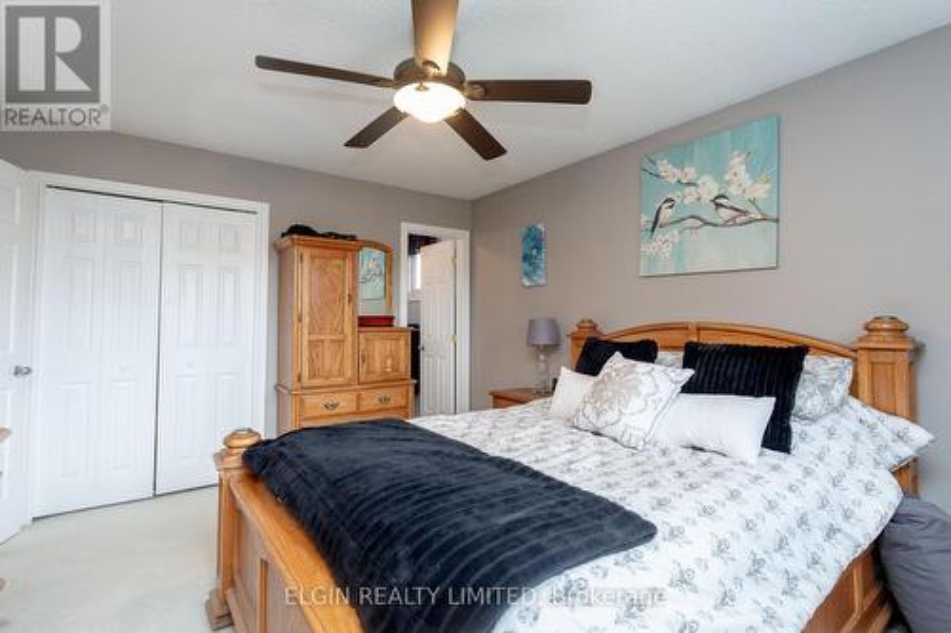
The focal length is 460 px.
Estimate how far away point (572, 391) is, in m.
2.552
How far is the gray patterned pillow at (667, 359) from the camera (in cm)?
262.7
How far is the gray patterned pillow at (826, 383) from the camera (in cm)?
205.3
